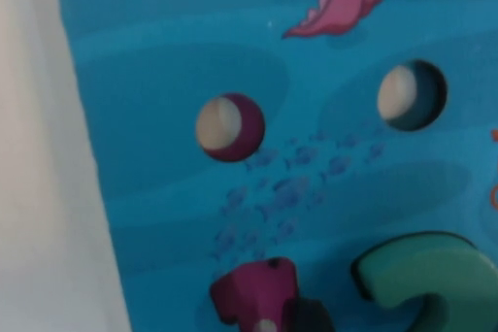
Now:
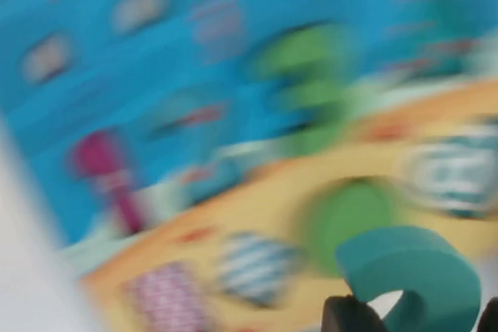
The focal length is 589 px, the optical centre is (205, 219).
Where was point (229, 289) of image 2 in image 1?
out of view
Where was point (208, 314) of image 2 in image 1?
out of view
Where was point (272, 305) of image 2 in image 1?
out of view
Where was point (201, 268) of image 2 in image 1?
out of view
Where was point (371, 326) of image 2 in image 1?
on the gripper
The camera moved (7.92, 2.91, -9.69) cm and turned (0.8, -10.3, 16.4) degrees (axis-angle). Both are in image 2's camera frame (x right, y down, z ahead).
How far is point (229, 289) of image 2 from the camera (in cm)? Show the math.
In image 1: out of view, so can't triangulate
Estimated depth ≈ 23.6 cm
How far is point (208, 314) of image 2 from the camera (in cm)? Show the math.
In image 1: out of view, so can't triangulate
Estimated depth ≈ 24.0 cm
